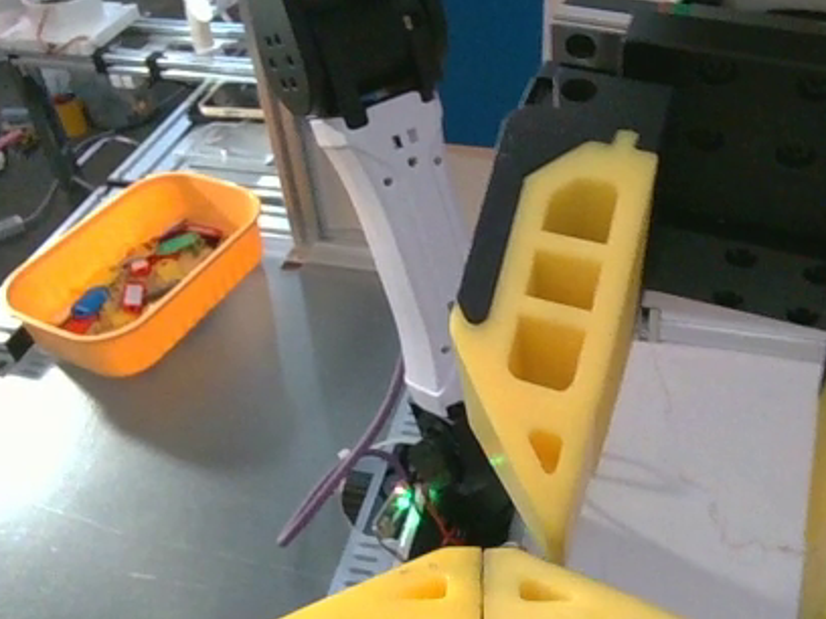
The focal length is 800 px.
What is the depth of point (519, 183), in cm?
12.9
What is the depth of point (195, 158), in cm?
100.9
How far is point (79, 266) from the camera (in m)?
0.803
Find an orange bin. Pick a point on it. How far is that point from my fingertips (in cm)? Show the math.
Where the fingertips would meet: at (487, 587), depth ≈ 9.4 cm
Orange bin: at (167, 201), depth ≈ 87.0 cm
Forward = object depth − fingertip depth = 87.0 − 9.4 = 77.6 cm
Right of the fingertips ≈ -34.0 cm
Down from the fingertips ≈ -14.6 cm
Total distance = √(forward² + right² + down²) = √(77.6² + (-34.0)² + (-14.6)²) = 86.0 cm
